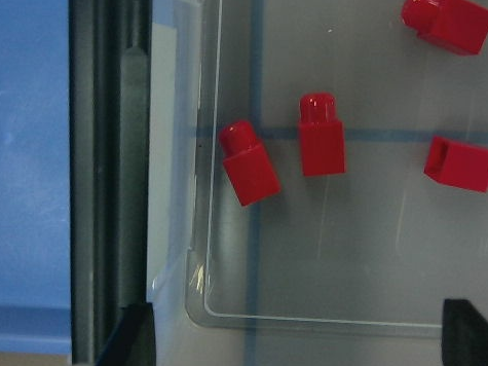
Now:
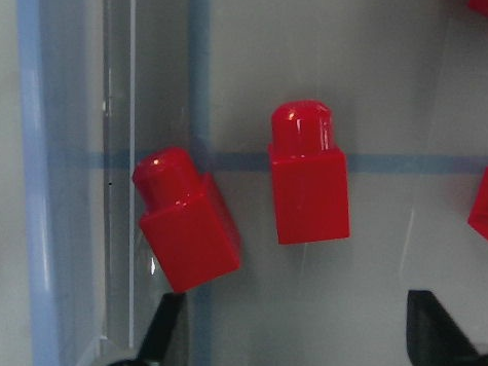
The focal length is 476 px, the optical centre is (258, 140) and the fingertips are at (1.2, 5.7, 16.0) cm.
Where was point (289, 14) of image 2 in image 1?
[310, 42]
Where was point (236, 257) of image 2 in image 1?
[278, 185]
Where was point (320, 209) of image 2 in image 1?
[328, 154]
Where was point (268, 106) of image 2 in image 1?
[297, 97]
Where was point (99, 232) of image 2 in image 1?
[192, 176]
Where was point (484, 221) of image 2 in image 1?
[433, 170]
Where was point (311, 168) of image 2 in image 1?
[322, 130]
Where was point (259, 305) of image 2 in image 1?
[290, 225]
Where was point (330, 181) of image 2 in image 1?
[334, 137]
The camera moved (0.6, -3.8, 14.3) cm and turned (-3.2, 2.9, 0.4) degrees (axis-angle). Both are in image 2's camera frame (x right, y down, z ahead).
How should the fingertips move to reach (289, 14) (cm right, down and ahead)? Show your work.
Match in image 1: (310, 42)
Lens distortion: small
Corrected for the turn = (310, 42) rotated by (3.2, -2.9, -0.4) degrees = (285, 14)
Shift in x = 285 - 289 = -4 px, too small to triangulate
Depth ~ 21.6 cm
Right of the camera = (x - centre x) * depth / focal length = (289 - 258) * 21.6 / 476 = 1.4 cm
Down from the camera = (y - centre y) * depth / focal length = (14 - 140) * 21.6 / 476 = -5.7 cm
Offset = (right, down, depth) - fingertips = (1.4, -5.7, 21.6) - (1.2, 5.7, 16.0) = (0.2, -11.4, 5.6) cm
Between the fingers? no
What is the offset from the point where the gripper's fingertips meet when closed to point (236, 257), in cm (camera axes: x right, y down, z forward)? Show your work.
Match in image 1: (278, 185)
Lens distortion: small
Corrected for the turn = (278, 185) rotated by (3.2, -2.9, -0.4) degrees = (254, 158)
Shift in y = 158 - 257 = -99 px
Pixels from centre = 158 - 140 = 18 px
Depth = (focal length * move down - pixels from centre * move ahead) / shift = (476 * (-3.8) - 18 * 14.3) / (-99) = (-1808.8 - 257.4) / (-99) = -2066.2 / (-99) = 20.9 cm
Right of the camera = (x - centre x) * depth / focal length = (236 - 258) * 20.9 / 476 = -1.0 cm
Down from the camera = (y - centre y) * depth / focal length = (257 - 140) * 20.9 / 476 = 5.1 cm
Offset = (right, down, depth) - fingertips = (-1.0, 5.1, 20.9) - (1.2, 5.7, 16.0) = (-2.2, -0.6, 4.9) cm
Between the fingers? no
